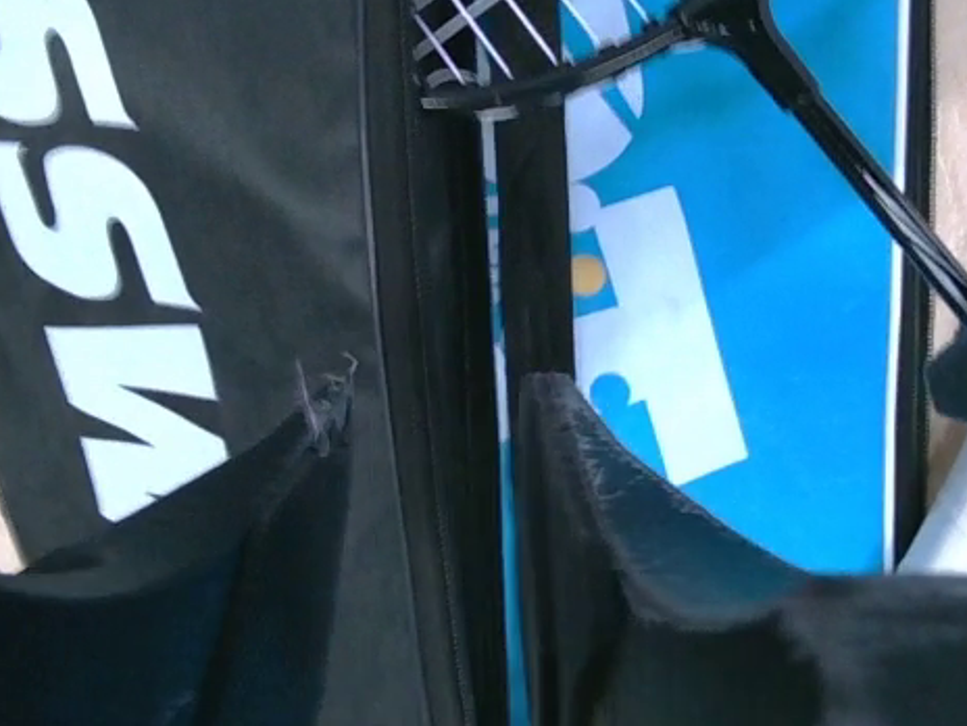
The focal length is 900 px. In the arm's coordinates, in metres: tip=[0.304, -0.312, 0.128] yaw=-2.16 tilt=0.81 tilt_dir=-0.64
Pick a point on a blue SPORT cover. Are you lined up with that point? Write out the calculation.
Blue SPORT cover: pixel (709, 253)
Going straight down, the gripper lands at: (454, 333)
Error right in the image: about 0.072 m
Error up in the image: about 0.020 m
Image right, in the arm's axes = (cos(yaw), sin(yaw)) = (cos(-2.16), sin(-2.16)) = (-0.556, -0.831)
Image up, in the arm's axes = (-sin(yaw), cos(yaw)) = (0.831, -0.556)
Move = error right * image right + error up * image up = 0.072 * (-0.556, -0.831) + 0.020 * (0.831, -0.556) = (-0.023, -0.071) m
Goal = tip + move = (0.304, -0.312) + (-0.023, -0.071) = (0.281, -0.383) m
Length of the move = sqrt((-0.023)^2 + (-0.071)^2) = 0.075 m
Lined up (within 0.02 m)? 0.075 >= 0.02, so no
